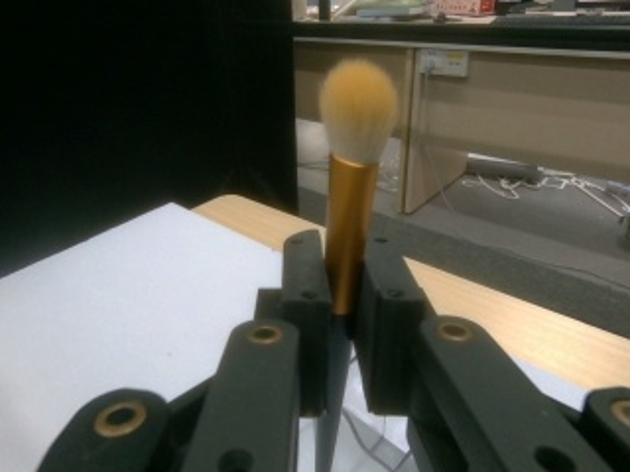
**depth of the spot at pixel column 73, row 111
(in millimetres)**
878 millimetres

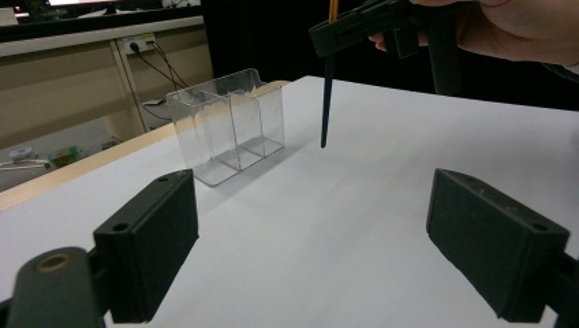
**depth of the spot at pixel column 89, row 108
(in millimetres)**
1460 millimetres

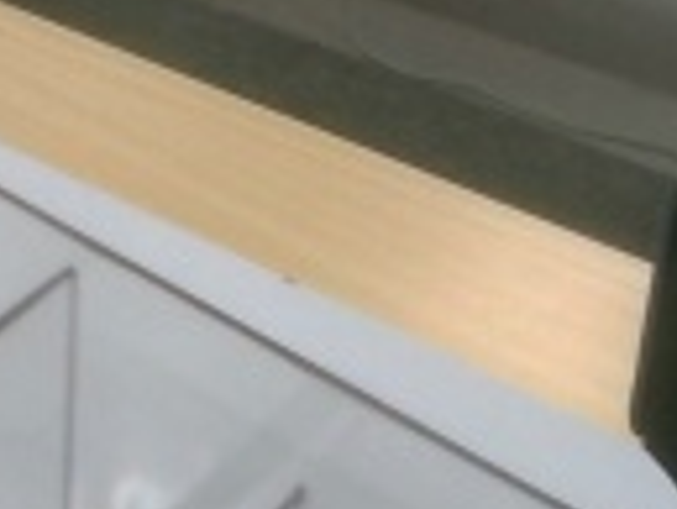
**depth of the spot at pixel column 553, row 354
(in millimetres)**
341 millimetres

